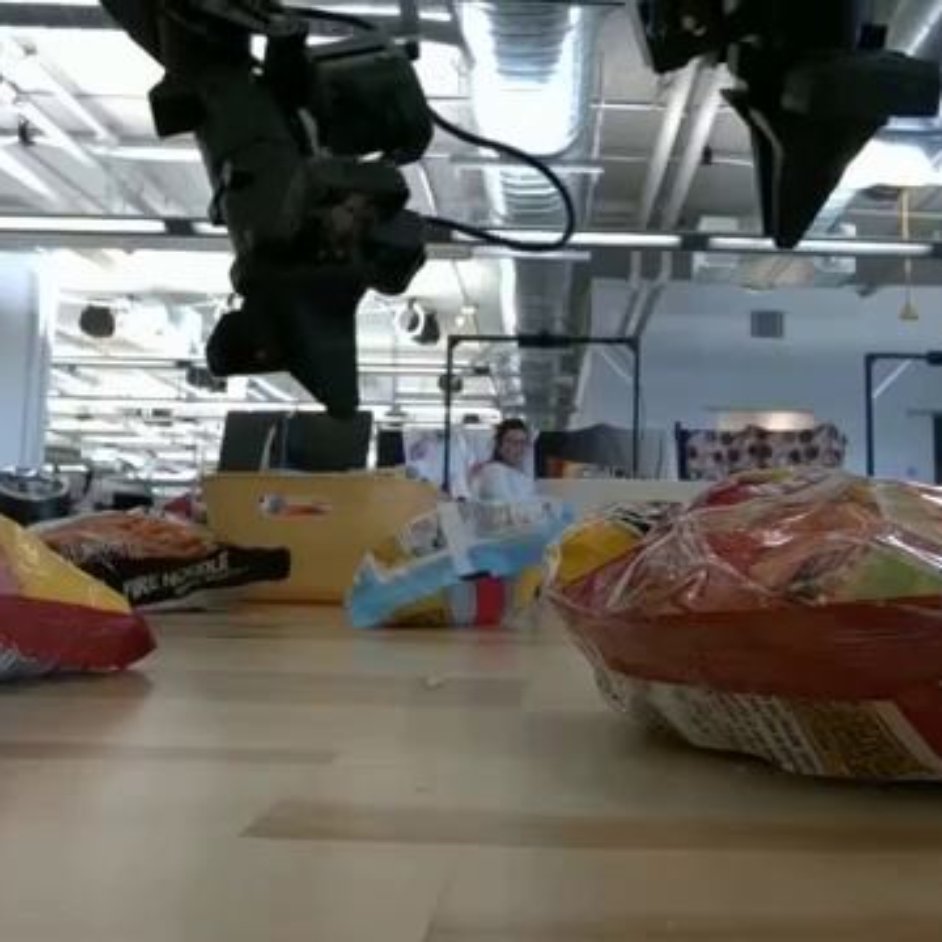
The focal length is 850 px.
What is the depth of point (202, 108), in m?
0.47
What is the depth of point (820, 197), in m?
0.42
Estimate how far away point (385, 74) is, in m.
0.51
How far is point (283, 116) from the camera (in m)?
0.48
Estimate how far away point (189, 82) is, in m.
0.48
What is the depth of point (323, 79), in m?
0.49
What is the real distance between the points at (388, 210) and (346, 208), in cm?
2.7
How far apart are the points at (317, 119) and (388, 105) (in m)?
0.04
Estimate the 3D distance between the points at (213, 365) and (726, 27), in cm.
34.4
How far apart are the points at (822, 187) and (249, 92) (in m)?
0.32
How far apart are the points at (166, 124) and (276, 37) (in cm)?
8.3
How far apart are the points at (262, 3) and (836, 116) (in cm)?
32.7
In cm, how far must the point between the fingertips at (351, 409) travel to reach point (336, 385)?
1.6
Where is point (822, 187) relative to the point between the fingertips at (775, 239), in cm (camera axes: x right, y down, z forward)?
1.3, -1.5, -3.9
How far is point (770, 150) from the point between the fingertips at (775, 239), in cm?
4.5
